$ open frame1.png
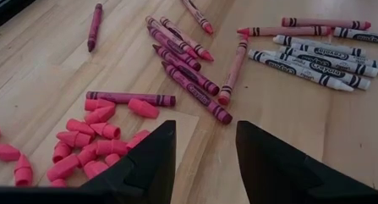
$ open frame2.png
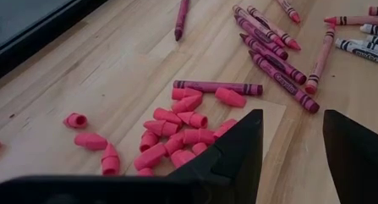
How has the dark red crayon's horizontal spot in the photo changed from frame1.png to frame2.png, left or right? Right
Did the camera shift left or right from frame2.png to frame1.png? Right
